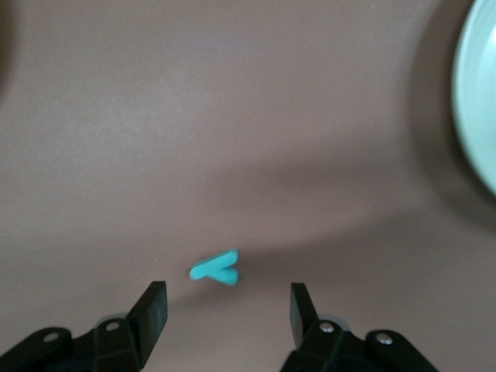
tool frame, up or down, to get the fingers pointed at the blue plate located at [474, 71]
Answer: up
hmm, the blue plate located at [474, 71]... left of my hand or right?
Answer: right
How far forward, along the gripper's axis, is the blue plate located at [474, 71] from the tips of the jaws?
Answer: 3 cm
